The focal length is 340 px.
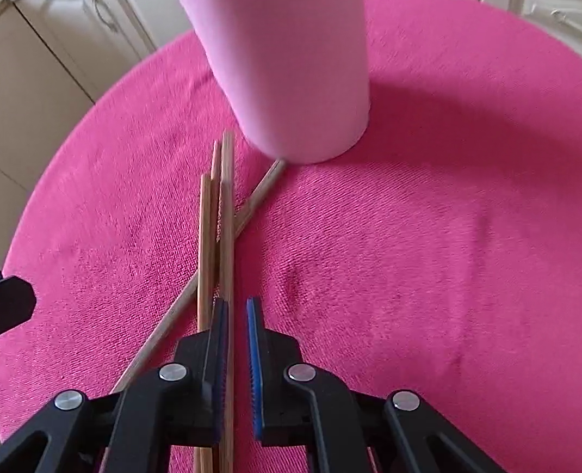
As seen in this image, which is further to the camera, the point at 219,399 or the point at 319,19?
the point at 319,19

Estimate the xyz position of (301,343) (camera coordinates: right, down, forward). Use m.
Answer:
(0.006, 0.048, 0.146)

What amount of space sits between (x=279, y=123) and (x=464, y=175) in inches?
4.11

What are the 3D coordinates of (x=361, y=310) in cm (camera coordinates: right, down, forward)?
(3.3, 3.3, 14.8)

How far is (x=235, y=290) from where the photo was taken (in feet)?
0.526

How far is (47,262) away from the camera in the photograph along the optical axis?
185 millimetres

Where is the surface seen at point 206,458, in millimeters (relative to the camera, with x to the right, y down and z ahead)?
(-34, 100, 124)

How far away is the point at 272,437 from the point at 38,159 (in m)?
1.253

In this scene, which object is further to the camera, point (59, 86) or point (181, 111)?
point (59, 86)

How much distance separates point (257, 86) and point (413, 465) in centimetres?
14.6

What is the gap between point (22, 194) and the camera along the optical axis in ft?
2.890

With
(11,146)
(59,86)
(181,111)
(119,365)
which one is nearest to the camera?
(119,365)

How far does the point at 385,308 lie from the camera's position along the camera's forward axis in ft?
0.480

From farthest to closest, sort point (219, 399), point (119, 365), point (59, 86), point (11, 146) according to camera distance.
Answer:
point (59, 86) > point (11, 146) > point (119, 365) > point (219, 399)

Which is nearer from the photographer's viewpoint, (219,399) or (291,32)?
(219,399)

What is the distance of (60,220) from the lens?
19.9cm

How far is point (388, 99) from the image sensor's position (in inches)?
7.64

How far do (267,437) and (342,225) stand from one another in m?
0.115

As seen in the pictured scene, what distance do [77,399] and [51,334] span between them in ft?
0.469

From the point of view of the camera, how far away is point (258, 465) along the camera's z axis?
12.5cm

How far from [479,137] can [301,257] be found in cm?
13.0

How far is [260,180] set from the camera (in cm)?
18.4

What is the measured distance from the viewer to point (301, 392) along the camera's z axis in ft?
0.247
